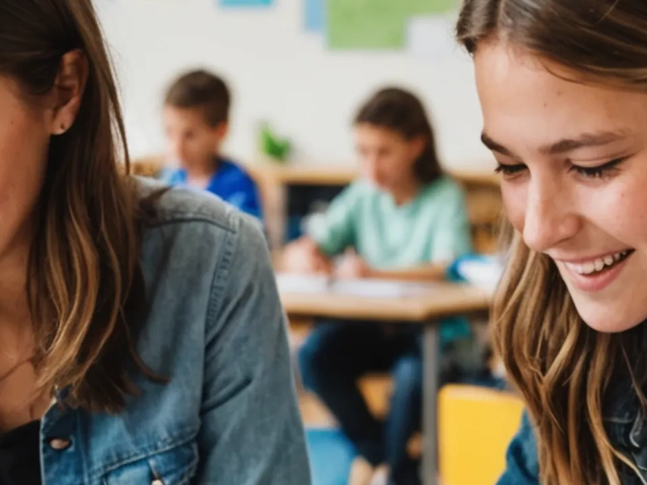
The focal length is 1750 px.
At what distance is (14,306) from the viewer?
55.6 inches

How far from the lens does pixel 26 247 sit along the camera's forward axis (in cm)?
138

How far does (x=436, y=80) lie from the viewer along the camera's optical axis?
665 cm

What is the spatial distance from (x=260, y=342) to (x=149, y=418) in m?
0.11

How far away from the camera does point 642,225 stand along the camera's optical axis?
1130mm

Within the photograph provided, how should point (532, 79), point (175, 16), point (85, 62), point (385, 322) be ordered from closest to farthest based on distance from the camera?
point (532, 79) → point (85, 62) → point (385, 322) → point (175, 16)

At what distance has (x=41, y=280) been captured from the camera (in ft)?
4.48

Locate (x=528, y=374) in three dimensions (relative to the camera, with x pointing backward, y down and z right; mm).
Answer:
(-1313, 97, 149)

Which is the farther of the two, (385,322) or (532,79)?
(385,322)

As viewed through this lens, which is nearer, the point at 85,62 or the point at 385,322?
the point at 85,62

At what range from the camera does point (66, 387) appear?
1341 mm

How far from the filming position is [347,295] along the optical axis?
4427 mm

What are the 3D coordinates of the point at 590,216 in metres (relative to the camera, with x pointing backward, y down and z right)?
(-1.14, -0.01, 0.17)

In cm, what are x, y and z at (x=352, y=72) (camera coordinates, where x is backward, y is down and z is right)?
(-686, -65, 10)

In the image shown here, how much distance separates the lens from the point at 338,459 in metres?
4.66

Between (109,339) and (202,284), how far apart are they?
9cm

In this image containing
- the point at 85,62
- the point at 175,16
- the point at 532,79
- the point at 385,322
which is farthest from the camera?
the point at 175,16

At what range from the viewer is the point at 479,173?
6543mm

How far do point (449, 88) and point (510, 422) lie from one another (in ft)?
11.8

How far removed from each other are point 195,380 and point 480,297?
10.4 feet

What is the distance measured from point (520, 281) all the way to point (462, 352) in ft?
11.5

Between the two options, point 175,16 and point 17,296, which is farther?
point 175,16

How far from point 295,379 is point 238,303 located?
8 centimetres
